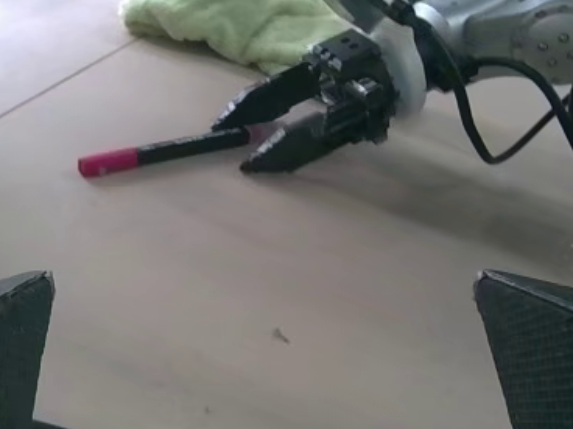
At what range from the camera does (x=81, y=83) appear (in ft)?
1.368

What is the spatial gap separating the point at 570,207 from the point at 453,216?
0.318 ft

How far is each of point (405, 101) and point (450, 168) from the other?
0.081 m

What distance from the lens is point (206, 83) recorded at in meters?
0.457

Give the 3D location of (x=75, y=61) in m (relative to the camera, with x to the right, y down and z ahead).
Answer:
(-0.156, -0.114, 0.444)

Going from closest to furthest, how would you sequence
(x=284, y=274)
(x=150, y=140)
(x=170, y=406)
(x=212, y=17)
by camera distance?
(x=170, y=406), (x=284, y=274), (x=150, y=140), (x=212, y=17)

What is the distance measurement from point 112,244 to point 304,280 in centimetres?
9.3

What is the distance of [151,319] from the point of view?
24.6 centimetres

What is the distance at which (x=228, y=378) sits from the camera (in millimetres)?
231

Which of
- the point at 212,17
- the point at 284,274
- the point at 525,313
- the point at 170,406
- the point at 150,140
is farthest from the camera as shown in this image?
the point at 212,17

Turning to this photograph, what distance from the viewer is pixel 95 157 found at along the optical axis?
32.5cm

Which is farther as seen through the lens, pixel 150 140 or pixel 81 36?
pixel 81 36

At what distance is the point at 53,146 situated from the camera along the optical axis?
1.120ft

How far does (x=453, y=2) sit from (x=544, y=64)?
6.1cm

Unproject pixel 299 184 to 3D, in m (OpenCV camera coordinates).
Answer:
(0.007, -0.017, 0.367)

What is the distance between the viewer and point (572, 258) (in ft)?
1.212

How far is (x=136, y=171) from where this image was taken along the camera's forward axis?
33.9cm

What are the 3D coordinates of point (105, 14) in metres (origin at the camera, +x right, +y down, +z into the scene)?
(-0.159, -0.175, 0.530)

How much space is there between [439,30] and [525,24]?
1.71 inches

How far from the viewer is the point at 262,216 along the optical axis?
1.080 feet

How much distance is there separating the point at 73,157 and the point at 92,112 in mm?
59

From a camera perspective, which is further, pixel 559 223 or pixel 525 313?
pixel 559 223

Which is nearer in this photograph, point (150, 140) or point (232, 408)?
point (232, 408)
